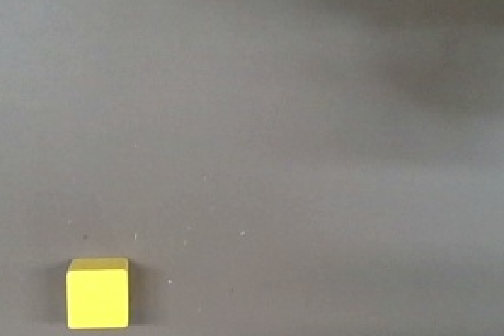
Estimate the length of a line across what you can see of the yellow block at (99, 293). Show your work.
True size ~ 5.0 cm
Opposite edges: (67, 293), (128, 293)
Size in the image = 128 - 67 = 61 px
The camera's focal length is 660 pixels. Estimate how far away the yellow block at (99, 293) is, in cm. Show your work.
Depth = focal length * true size / size in the image = 660 * 5.0 / 61 = 54.1 cm
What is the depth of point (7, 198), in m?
0.582
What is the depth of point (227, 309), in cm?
59.3
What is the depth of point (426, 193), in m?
0.577
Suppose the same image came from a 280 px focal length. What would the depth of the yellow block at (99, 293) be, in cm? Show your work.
Depth = focal length * true size / size in the image = 280 * 5.0 / 61 = 23.0 cm
